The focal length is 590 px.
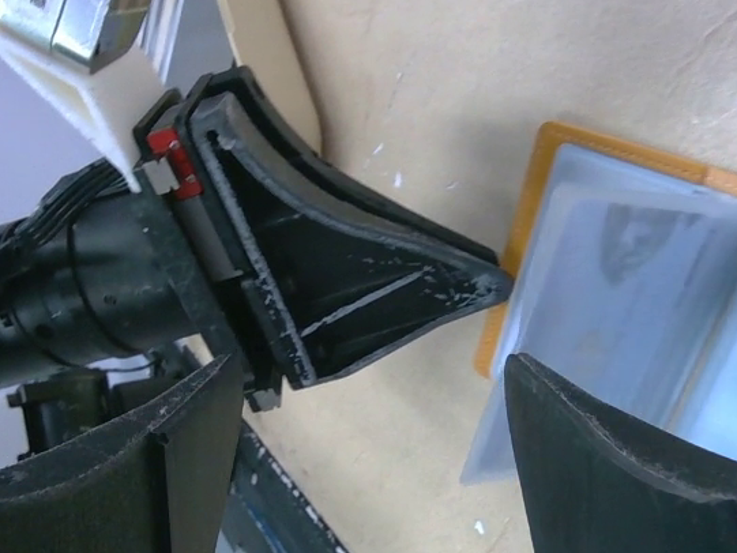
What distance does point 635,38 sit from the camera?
0.602 ft

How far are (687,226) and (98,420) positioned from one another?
0.460 meters

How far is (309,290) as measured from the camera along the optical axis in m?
0.202

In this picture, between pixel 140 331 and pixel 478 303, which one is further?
pixel 478 303

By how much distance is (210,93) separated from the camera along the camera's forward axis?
0.191m

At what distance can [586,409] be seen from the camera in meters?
0.101

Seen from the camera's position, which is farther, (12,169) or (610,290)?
(12,169)

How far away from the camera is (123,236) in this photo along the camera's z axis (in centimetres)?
18.0

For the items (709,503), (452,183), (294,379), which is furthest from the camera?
(452,183)

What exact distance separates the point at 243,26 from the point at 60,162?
45.4 cm

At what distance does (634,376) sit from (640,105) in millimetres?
84

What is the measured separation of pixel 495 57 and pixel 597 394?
0.131 meters

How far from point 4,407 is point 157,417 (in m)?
0.409

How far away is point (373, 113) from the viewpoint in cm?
29.4

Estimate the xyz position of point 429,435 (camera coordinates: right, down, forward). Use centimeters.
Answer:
(3.0, 7.7, 28.3)

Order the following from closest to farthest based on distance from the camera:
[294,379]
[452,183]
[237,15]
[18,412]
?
[294,379], [452,183], [237,15], [18,412]

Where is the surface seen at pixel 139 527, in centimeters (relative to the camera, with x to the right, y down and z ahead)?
(-3.3, 3.6, 8.4)

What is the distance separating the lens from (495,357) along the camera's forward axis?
0.236 meters

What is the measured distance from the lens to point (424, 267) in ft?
0.675

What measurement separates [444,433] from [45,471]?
219 millimetres

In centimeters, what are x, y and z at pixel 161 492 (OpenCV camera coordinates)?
(-3.3, 3.4, 9.3)

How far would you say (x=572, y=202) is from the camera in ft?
0.644

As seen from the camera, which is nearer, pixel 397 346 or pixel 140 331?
pixel 140 331
